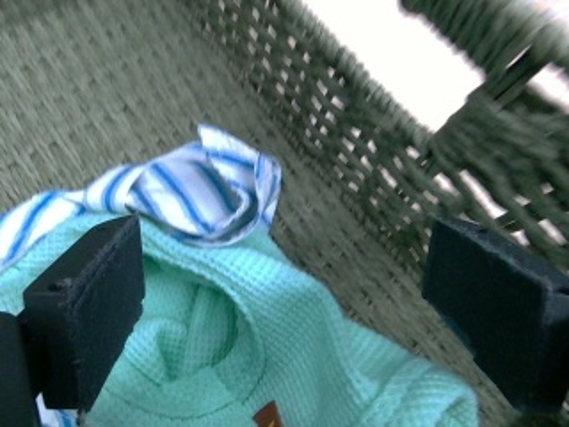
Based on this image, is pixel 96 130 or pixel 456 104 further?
pixel 456 104

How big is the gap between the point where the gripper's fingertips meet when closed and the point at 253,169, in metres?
0.033

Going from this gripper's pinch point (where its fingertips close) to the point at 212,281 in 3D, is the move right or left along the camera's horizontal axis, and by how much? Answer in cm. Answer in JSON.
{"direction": "left", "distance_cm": 2.5}

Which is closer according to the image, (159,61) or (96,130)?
(96,130)

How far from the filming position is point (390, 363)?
0.126 m

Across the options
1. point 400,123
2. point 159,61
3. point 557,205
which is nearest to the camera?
point 557,205

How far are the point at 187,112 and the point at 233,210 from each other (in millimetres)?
86

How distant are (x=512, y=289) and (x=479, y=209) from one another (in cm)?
5.7

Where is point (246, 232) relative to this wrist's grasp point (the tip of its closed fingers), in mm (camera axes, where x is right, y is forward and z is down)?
(-13, 20, -1)

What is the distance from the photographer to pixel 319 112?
0.167 meters

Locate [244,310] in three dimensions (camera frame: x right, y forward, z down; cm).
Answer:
(-1.4, 13.3, 3.4)

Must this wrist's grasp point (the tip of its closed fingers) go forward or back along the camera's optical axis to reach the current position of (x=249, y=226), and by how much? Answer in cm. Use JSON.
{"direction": "forward", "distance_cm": 1.9}

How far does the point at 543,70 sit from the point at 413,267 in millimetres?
109

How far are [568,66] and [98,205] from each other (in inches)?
5.49

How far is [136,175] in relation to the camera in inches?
5.58

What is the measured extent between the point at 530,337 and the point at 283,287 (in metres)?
0.076

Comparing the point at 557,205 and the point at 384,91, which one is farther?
the point at 384,91

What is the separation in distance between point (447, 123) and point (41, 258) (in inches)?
5.40

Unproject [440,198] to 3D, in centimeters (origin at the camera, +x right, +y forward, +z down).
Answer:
(5.3, 13.8, -0.5)

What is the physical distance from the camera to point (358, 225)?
7.45 inches

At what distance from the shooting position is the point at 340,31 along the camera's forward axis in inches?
9.42

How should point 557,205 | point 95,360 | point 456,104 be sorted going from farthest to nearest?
1. point 456,104
2. point 557,205
3. point 95,360

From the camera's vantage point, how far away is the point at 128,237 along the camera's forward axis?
0.283 ft

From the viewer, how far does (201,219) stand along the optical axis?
0.440ft

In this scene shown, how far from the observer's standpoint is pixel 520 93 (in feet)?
0.307

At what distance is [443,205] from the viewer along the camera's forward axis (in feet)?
0.456

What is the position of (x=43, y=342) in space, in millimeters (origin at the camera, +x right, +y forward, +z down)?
(-41, 62, 22)
